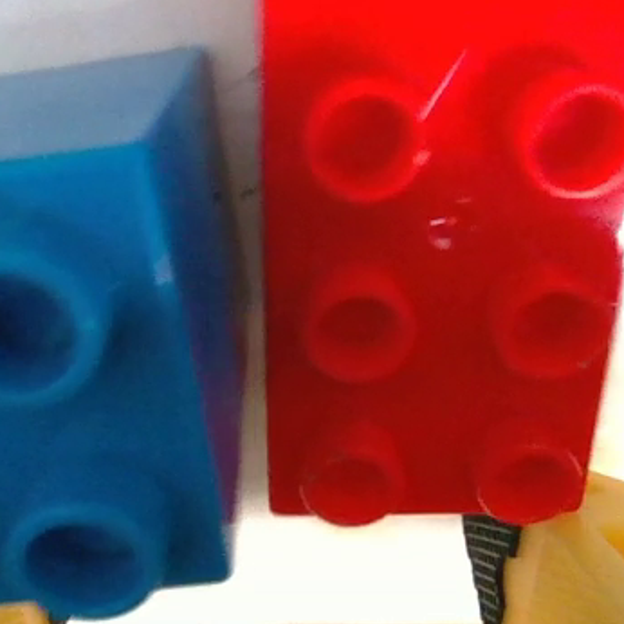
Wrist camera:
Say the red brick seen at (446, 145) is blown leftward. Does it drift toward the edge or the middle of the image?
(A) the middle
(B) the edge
(A)
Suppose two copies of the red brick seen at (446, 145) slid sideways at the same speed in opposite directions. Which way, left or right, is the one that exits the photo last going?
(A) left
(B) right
(A)
